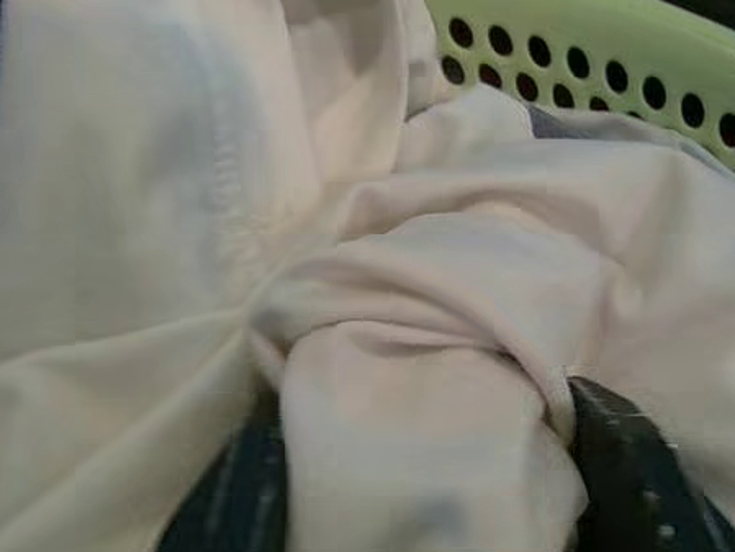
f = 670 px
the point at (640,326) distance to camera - 10.9 centimeters
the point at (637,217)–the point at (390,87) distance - 5.6 centimeters
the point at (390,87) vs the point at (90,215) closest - the point at (90,215)
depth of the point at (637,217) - 11.8 centimeters
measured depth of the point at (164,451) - 9.5 centimeters
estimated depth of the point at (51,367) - 10.9 centimeters
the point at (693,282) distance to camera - 10.8 centimeters
